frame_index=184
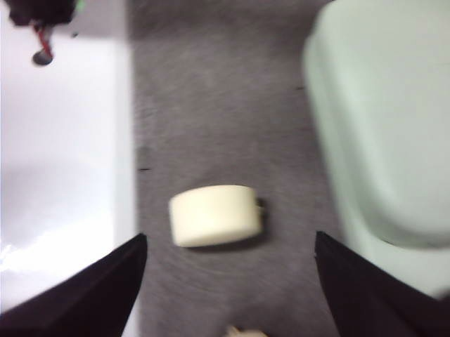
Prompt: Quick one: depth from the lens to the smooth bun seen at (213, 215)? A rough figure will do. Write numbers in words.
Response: twenty-one centimetres

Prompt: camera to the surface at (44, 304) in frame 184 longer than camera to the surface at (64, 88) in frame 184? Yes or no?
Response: no

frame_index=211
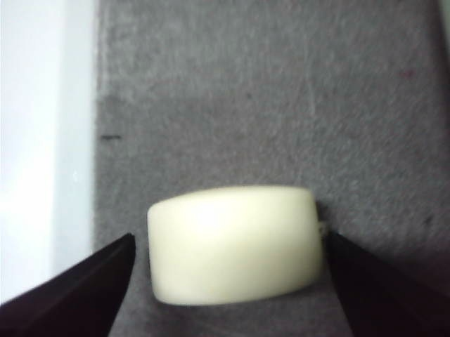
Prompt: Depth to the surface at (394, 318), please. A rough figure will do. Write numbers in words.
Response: eight centimetres

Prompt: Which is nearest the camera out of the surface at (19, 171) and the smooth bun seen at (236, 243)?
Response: the smooth bun seen at (236, 243)

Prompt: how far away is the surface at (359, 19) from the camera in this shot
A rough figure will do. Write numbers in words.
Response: fifteen centimetres

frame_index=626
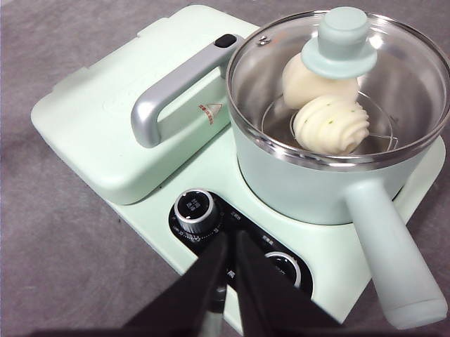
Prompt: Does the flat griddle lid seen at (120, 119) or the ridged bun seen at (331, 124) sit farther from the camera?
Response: the flat griddle lid

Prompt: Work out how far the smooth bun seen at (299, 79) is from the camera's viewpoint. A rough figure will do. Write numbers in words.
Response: twenty-seven centimetres

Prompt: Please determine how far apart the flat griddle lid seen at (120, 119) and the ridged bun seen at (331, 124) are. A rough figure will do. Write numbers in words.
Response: nineteen centimetres

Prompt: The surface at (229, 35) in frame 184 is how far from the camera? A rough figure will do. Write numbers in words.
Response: thirty-one centimetres

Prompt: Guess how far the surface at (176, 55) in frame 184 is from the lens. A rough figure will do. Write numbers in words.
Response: thirty centimetres

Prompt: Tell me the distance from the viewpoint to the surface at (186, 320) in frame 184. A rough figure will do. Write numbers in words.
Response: twenty-two centimetres

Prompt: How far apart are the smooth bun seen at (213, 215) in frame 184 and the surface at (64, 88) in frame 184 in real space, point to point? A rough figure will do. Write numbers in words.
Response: nineteen centimetres

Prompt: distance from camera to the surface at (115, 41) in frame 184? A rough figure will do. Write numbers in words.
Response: thirty-one centimetres

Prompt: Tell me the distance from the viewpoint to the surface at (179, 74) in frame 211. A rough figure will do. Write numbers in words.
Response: fifteen centimetres

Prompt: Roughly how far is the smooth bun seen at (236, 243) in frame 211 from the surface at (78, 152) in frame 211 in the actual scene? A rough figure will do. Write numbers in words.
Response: nine centimetres

